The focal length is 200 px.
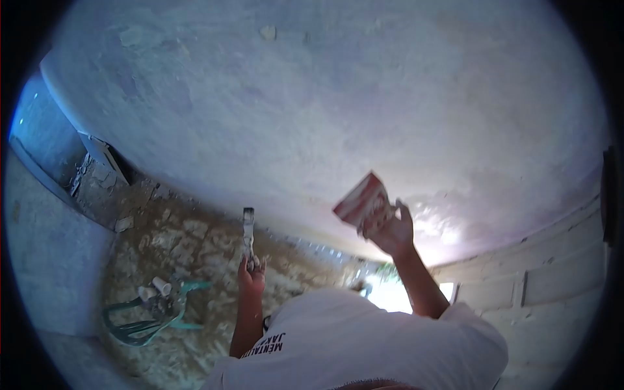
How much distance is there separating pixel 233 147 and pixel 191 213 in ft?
4.24

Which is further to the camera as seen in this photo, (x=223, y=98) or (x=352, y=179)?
(x=352, y=179)

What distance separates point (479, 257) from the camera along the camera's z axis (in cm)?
79.0

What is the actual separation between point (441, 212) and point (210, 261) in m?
1.57

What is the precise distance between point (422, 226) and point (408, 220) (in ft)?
1.21

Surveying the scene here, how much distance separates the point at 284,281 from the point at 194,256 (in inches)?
30.73

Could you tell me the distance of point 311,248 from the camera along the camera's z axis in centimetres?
149.8

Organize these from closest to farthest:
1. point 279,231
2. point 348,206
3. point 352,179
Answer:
point 348,206
point 352,179
point 279,231

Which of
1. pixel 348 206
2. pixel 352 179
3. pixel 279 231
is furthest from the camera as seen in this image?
pixel 279 231

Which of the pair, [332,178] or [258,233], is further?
[258,233]

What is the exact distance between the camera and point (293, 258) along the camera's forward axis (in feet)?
4.78

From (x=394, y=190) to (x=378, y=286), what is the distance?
1.12 metres

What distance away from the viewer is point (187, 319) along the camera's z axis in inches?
45.11

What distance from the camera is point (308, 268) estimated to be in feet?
4.73

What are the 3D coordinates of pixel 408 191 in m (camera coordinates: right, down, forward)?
(0.292, -0.014, 0.555)

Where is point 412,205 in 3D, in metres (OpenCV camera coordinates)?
(0.333, 0.031, 0.603)

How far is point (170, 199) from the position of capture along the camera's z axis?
63.08 inches

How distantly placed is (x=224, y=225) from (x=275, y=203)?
793 mm

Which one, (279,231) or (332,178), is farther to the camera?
(279,231)

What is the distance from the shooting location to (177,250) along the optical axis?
1.40m

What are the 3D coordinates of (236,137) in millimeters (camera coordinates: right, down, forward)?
(-238, -184, 575)

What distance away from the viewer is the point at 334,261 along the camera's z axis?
1.47m

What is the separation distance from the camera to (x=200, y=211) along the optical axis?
1.58 metres
